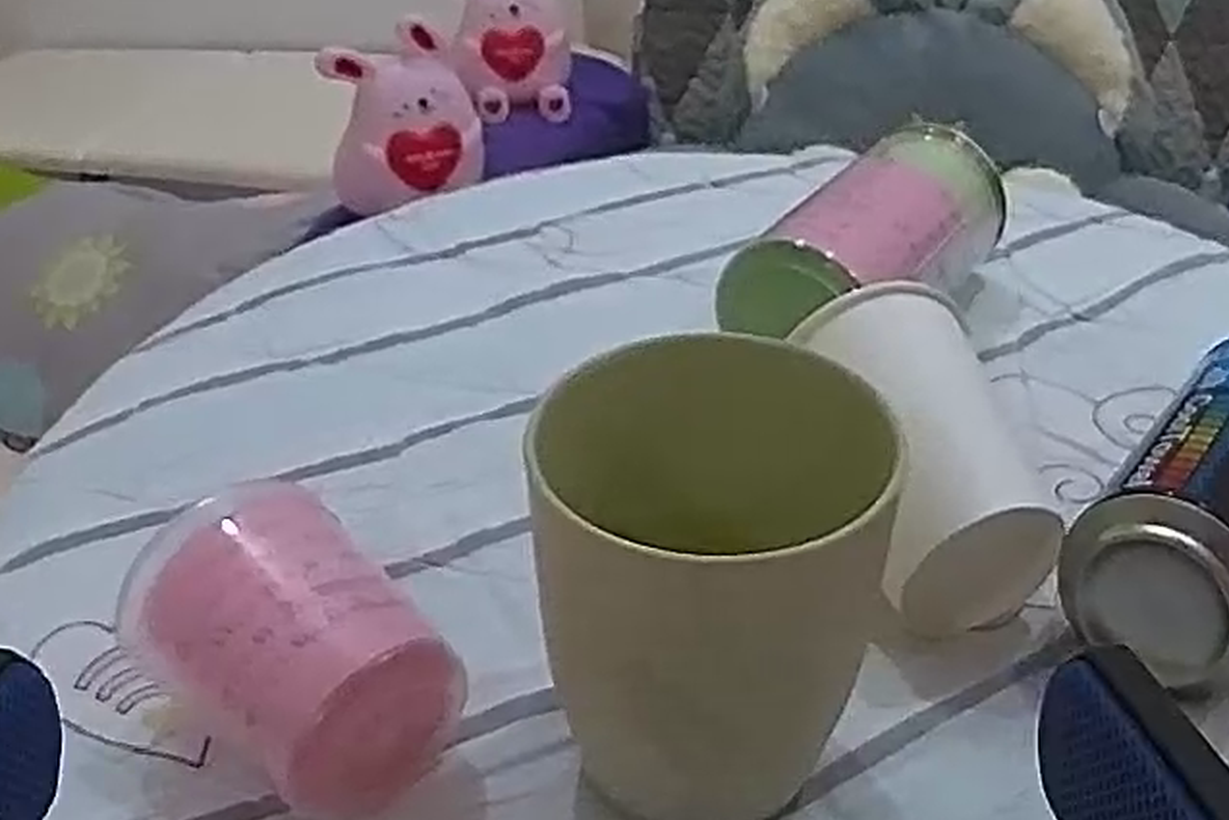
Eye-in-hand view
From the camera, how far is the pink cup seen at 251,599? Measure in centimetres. 26.1 centimetres
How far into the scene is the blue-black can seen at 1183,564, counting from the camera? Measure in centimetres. 25.8 centimetres
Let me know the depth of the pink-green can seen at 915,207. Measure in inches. 16.3 inches
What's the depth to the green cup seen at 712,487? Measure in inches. 10.7 inches
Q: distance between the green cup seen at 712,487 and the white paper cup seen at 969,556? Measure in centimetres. 7.8 centimetres
